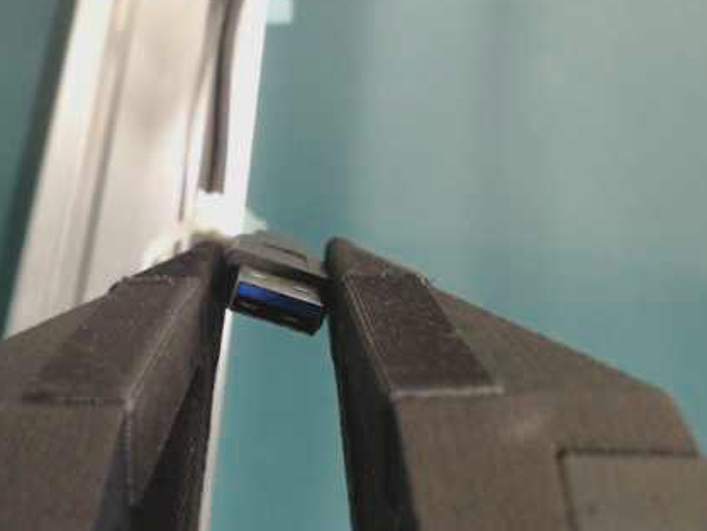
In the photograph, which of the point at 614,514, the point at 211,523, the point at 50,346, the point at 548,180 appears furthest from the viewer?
the point at 548,180

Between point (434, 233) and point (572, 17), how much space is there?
113 mm

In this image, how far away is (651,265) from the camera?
36.7 centimetres

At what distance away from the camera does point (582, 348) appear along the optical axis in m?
0.348

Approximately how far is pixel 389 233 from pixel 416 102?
0.053 m

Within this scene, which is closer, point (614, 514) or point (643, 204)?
point (614, 514)

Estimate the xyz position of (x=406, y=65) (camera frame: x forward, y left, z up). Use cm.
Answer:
(38.0, -1.9, 7.1)

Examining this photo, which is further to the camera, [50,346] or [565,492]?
[50,346]

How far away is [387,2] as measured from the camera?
0.391m

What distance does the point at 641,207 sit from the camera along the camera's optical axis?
377 millimetres

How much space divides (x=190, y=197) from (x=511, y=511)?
26.0cm

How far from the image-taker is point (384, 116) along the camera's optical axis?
1.210ft

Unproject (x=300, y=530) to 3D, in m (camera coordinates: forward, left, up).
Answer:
(0.304, 0.015, -0.074)

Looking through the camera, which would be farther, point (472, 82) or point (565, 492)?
point (472, 82)

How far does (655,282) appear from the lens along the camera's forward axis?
0.365 metres

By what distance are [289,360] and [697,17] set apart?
0.220m

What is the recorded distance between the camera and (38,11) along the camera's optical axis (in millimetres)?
354

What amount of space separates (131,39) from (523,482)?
290 mm

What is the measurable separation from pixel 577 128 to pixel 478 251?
66 millimetres

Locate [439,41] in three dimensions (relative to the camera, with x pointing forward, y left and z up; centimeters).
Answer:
(38.8, -3.1, 8.1)

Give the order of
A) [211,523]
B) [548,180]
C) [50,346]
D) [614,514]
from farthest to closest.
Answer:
[548,180] > [211,523] > [50,346] > [614,514]

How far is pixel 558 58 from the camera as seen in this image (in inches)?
15.64

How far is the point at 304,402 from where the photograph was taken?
1.047 ft
